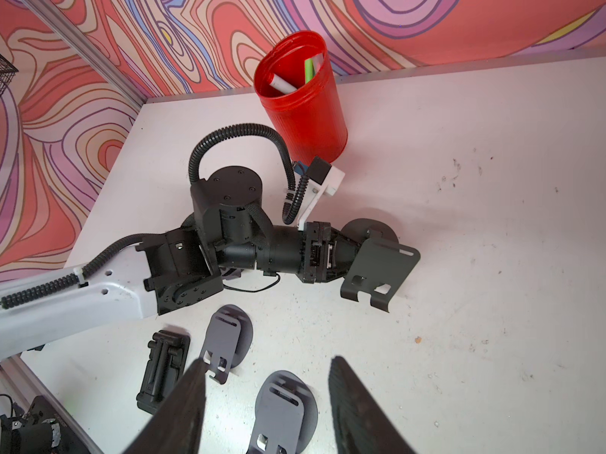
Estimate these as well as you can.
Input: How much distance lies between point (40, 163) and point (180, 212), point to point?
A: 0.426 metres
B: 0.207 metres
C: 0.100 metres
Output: A: 0.426 metres
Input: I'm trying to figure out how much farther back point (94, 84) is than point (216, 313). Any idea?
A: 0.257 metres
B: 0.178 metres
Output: A: 0.257 metres
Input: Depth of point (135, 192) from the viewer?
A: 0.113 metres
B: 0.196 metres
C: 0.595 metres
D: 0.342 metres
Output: C: 0.595 metres
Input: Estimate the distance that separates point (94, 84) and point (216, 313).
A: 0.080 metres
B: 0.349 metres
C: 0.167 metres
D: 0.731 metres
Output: D: 0.731 metres
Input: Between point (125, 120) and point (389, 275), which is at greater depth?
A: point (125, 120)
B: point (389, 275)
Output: A: point (125, 120)
